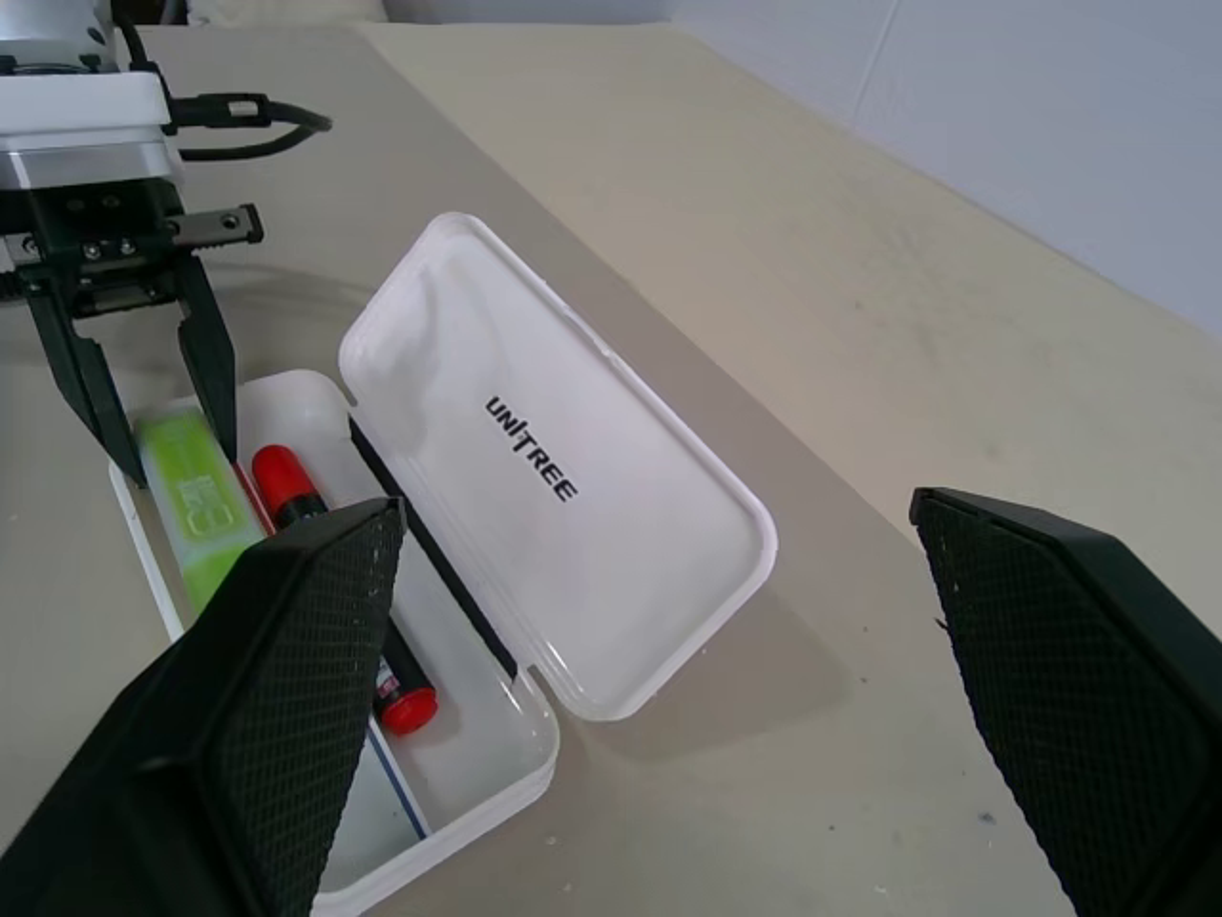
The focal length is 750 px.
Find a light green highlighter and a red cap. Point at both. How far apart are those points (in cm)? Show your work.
Light green highlighter: pixel (210, 520), depth ~ 24.9 cm
Red cap: pixel (409, 711), depth ~ 22.6 cm
Offset in the image plane ~ 9.1 cm
Depth offset = 24.9 - 22.6 = 2.3 cm
Distance = sqrt(offset in the image plane**2 + depth offset**2) = sqrt(9.1**2 + 2.3**2) = 9.4 cm
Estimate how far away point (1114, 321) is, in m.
0.520
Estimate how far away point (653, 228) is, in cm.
50.1
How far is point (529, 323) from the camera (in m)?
0.265
